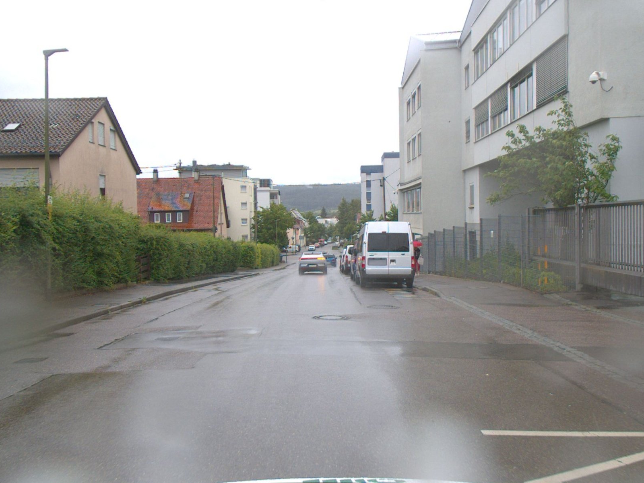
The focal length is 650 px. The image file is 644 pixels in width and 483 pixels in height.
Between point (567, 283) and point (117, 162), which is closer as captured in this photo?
point (567, 283)

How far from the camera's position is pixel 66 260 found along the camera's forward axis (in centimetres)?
1784

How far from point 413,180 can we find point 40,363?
1689 inches

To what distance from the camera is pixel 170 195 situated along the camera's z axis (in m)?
68.9

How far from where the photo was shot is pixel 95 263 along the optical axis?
794 inches

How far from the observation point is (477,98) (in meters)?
38.4

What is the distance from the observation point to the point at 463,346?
9.41 m

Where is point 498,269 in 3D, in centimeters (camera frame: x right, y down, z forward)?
(591, 89, 2185)

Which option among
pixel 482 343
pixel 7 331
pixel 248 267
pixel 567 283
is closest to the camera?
pixel 482 343

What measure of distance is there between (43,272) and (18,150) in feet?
44.4

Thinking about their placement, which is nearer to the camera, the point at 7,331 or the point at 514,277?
the point at 7,331

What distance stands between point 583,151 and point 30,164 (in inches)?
861

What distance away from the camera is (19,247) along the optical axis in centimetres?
1490

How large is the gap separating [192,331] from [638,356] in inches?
288

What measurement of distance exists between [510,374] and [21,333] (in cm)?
882

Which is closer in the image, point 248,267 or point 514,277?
point 514,277

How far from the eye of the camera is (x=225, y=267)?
4509 cm

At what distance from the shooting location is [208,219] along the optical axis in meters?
66.9

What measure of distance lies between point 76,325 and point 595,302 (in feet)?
38.5

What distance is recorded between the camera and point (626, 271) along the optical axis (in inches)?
592

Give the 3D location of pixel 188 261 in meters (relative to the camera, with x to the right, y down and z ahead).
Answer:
(-6.68, 0.97, 32.61)

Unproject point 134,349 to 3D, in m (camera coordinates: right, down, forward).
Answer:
(-2.82, 1.56, 9.80)

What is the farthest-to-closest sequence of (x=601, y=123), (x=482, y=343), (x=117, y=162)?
(x=117, y=162) → (x=601, y=123) → (x=482, y=343)
